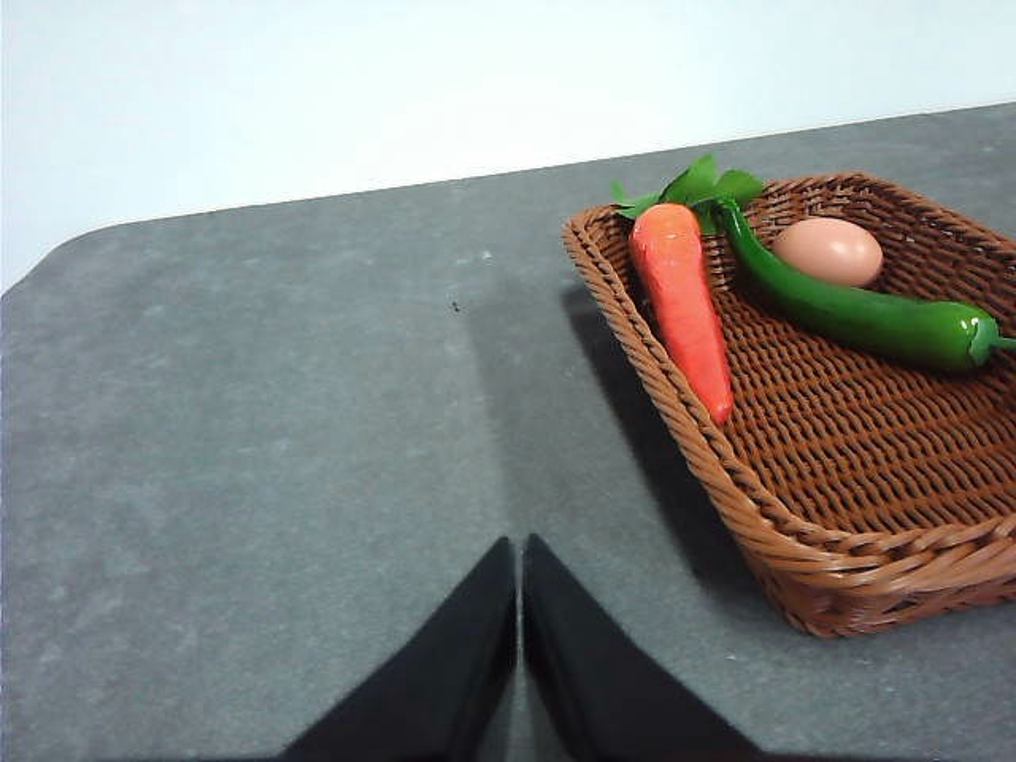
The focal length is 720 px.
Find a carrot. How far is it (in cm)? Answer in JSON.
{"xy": [688, 310], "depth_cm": 34.9}
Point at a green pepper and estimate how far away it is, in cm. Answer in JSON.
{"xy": [858, 313], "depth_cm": 35.3}
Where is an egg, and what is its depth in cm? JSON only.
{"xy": [829, 251], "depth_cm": 39.4}
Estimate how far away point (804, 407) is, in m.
0.332
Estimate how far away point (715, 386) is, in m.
0.319
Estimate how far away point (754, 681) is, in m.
0.234
